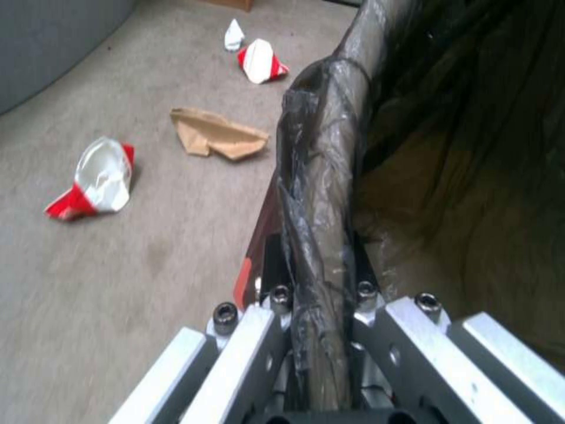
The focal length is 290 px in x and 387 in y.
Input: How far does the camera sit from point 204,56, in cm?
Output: 89.4
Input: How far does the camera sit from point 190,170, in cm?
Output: 57.4
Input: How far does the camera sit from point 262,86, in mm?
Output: 853
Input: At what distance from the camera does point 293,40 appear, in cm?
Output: 108.1
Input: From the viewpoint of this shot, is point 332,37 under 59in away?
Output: yep
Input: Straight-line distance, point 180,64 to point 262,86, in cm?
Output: 24.2
